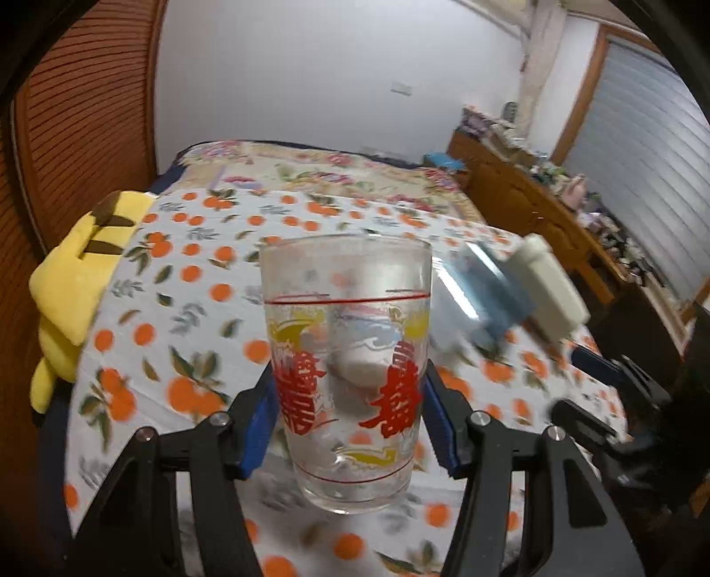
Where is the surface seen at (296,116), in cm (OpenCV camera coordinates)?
(-42.4, -135.6, 171.3)

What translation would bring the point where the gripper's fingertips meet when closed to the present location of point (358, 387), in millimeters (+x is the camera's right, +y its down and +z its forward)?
(2, -7, -53)

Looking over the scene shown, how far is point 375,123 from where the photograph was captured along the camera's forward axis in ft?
6.167

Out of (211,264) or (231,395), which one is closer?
(231,395)

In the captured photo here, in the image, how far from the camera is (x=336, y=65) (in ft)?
4.735

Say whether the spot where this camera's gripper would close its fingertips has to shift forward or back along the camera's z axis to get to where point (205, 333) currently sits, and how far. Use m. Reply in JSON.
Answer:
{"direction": "forward", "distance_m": 0.063}

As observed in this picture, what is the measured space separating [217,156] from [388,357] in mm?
1199

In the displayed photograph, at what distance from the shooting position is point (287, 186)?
92.7cm

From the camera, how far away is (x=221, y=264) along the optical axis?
0.243 m

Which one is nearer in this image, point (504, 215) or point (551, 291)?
point (551, 291)

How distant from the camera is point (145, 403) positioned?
0.140m

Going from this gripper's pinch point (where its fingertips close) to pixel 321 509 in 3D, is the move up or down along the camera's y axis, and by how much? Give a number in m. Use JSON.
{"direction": "down", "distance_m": 0.102}

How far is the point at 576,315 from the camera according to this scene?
0.258 meters

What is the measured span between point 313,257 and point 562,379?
365mm

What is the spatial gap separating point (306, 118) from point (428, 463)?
219.2cm

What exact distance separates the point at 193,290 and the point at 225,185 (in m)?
0.741

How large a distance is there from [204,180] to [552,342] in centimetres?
104.1

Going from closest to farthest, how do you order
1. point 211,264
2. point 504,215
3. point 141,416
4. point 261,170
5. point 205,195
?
point 141,416
point 211,264
point 205,195
point 261,170
point 504,215

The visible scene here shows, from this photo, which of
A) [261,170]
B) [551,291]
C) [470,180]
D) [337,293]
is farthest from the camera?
[470,180]

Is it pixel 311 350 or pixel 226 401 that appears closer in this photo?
pixel 311 350

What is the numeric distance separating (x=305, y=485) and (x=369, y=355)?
62 millimetres

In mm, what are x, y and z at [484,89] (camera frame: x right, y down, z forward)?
(1165, -1808, 1677)

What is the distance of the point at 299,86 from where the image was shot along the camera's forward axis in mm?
1524

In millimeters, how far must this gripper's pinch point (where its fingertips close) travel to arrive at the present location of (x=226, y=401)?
102

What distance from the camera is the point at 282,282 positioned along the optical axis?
78 millimetres

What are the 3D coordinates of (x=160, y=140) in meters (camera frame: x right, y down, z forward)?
(-1.526, -1.227, 1.496)

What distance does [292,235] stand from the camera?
0.983 ft
